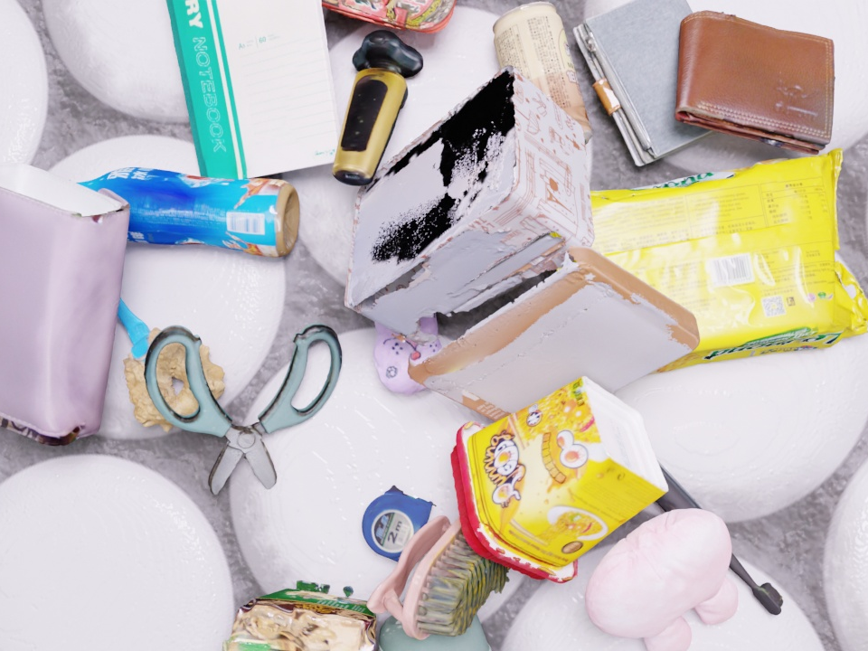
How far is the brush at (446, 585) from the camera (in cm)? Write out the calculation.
Edges: (458, 522), (380, 613)
True size across the view ~ 9.0 cm
Apparent size = sqrt((458 - 380)**2 + (613 - 522)**2) = 120 px
Focal length ~ 830 px
Depth = focal length * true size / apparent size = 830 * 9.0 / 120 = 62.2 cm
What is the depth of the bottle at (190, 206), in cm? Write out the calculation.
Edges: (80, 183), (299, 202)
True size across the view ~ 18.7 cm
Apparent size = sqrt((299 - 80)**2 + (202 - 183)**2) = 220 px
Depth = focal length * true size / apparent size = 830 * 18.7 / 220 = 70.5 cm
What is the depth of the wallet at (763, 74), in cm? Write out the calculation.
Edges: (678, 62), (834, 99)
True size across the view ~ 12.5 cm
Apparent size = sqrt((834 - 678)**2 + (99 - 62)**2) = 160 px
Depth = focal length * true size / apparent size = 830 * 12.5 / 160 = 64.8 cm
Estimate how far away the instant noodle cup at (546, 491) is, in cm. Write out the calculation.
Edges: (461, 527), (652, 447)
True size across the view ~ 15.3 cm
Apparent size = sqrt((652 - 461)**2 + (527 - 447)**2) = 207 px
Depth = focal length * true size / apparent size = 830 * 15.3 / 207 = 61.3 cm
